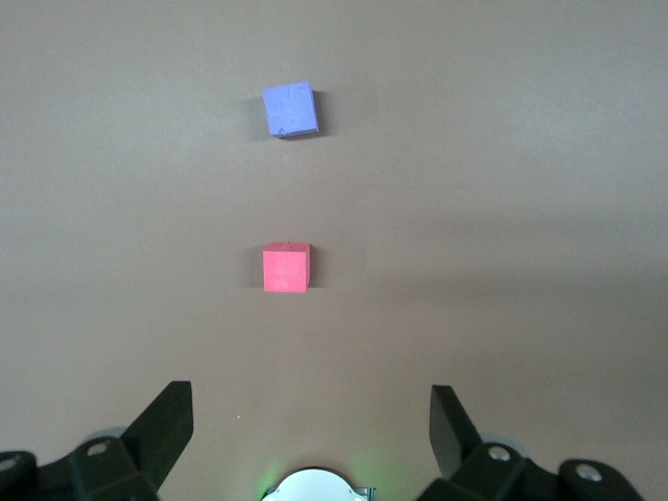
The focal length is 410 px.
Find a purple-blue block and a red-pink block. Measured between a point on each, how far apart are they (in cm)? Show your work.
Purple-blue block: pixel (288, 103), depth: about 52.0 cm
Red-pink block: pixel (286, 260), depth: about 56.6 cm
Gap across the image: about 20.3 cm
Depth gap = 56.6 - 52.0 = 4.6 cm
Straight-line distance = sqrt(gap across the image^2 + depth gap^2) = sqrt(20.3^2 + 4.6^2) = 20.8 cm
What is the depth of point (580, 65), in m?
0.56
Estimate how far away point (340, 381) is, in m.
0.67
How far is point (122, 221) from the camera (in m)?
0.62
